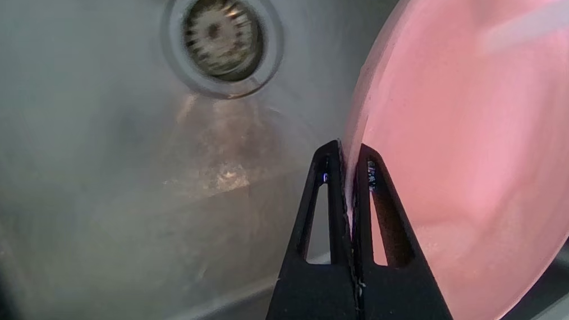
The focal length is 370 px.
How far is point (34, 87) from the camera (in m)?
0.30
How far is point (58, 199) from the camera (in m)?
0.32
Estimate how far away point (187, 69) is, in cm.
35.3
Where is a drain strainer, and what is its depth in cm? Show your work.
Pixel: (221, 36)
Opposite edges: (182, 37), (264, 37)
Size in pixels = 264 - 182 = 82 px
True size: about 8.3 cm
Distance = focal length * true size / size in pixels = 370 * 8.3 / 82 = 37.5 cm
